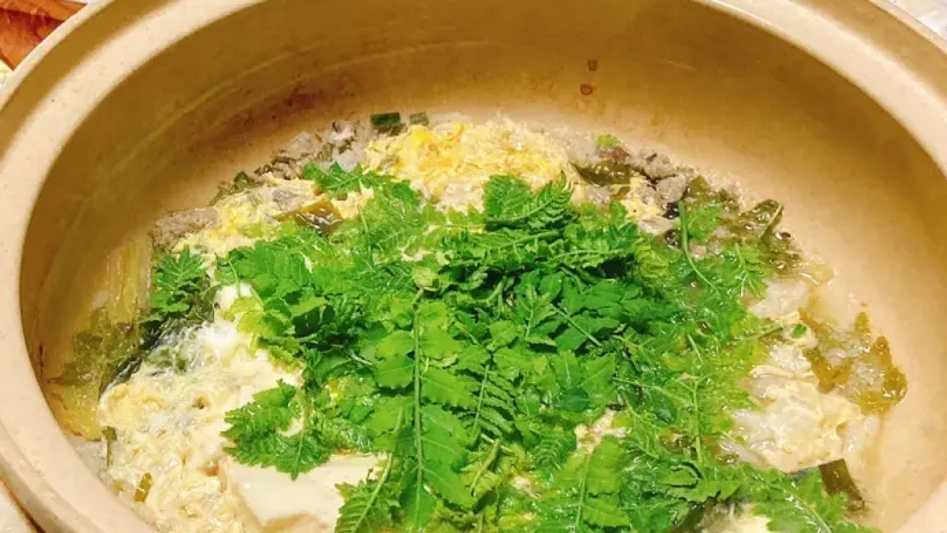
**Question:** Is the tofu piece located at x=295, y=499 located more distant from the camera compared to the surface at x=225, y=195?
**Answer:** No

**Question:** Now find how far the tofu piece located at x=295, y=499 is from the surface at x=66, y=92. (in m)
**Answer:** 0.123 metres

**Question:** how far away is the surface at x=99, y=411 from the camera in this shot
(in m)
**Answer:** 0.484 metres

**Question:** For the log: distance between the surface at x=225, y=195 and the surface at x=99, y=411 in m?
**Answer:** 0.083 metres

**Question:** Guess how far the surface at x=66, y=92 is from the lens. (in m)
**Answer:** 0.478 metres

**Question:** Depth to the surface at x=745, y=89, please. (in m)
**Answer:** 0.515 metres

